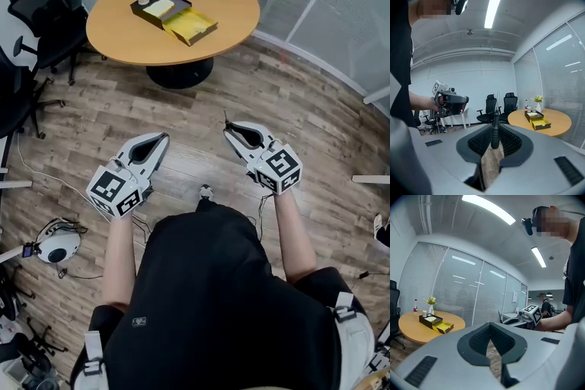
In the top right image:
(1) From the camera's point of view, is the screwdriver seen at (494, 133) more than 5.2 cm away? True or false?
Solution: true
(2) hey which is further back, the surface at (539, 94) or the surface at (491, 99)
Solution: the surface at (491, 99)
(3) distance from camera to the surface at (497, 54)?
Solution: 195 cm
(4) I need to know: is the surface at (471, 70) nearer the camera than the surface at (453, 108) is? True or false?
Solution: false
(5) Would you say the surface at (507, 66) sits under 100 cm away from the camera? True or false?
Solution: false
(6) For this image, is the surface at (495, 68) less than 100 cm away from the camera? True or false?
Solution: false
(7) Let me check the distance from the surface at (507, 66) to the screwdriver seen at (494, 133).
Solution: 278 cm
